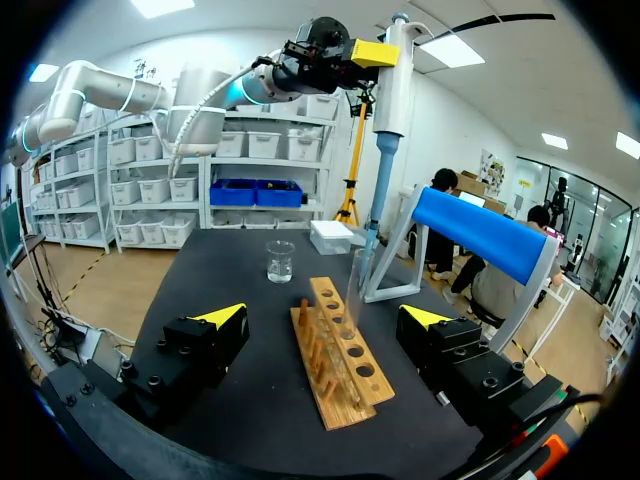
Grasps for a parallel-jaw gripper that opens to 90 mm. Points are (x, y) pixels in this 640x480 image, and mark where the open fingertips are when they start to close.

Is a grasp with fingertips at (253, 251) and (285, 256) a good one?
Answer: No

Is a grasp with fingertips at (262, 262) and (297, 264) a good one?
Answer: Yes

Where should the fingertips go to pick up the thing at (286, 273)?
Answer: [[262, 264], [297, 263]]

